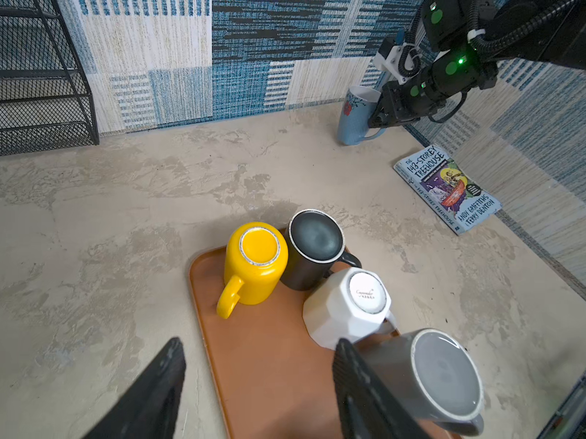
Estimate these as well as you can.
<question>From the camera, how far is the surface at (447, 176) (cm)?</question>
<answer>~62.3 centimeters</answer>
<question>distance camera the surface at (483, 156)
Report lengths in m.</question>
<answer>~0.676 meters</answer>
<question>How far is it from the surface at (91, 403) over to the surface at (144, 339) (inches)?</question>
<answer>~3.0 inches</answer>
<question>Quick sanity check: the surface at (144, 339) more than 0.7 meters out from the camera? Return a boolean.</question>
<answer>false</answer>
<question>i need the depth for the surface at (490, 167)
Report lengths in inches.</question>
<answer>~26.4 inches</answer>
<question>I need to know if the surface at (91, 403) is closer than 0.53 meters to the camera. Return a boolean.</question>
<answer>true</answer>
